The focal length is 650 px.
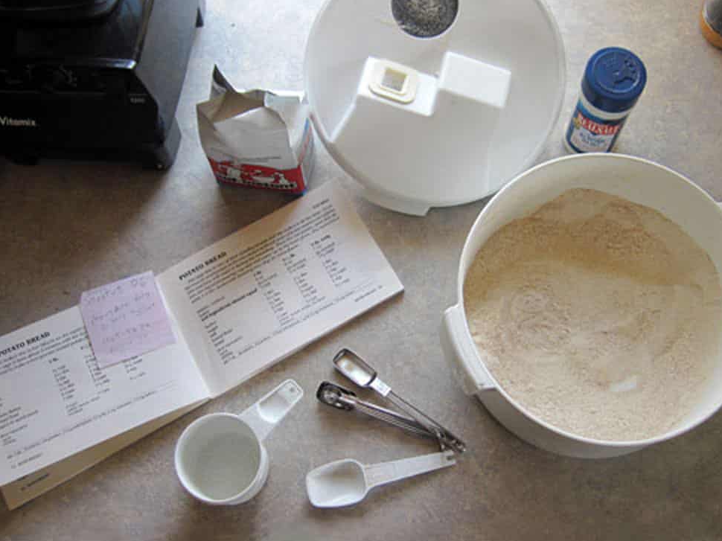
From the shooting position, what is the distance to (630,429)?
72 cm

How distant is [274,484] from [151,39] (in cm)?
55

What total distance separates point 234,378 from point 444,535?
0.31 m

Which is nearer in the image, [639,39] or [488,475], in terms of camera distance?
[488,475]

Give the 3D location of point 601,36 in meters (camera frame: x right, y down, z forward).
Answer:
(0.37, -0.36, 0.98)

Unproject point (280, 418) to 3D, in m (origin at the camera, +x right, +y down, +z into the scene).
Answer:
(-0.10, 0.18, 0.79)

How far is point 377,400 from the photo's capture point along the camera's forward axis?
2.61 ft

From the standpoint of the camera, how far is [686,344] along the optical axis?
0.76 metres

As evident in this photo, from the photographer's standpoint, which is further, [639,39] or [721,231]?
[639,39]

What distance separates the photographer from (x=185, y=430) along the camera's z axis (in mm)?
727

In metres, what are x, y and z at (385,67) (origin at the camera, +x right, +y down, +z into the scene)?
(0.03, -0.25, 0.78)

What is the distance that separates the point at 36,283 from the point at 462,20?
0.65m

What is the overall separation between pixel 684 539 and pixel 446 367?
0.33 metres

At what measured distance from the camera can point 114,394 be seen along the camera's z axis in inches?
31.7

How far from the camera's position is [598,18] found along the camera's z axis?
100 centimetres

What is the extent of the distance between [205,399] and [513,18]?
59 centimetres

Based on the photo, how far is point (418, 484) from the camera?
2.49 ft

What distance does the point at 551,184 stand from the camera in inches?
30.9

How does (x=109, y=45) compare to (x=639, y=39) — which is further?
(x=639, y=39)

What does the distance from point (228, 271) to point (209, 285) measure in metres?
0.03

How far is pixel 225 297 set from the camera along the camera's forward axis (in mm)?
852
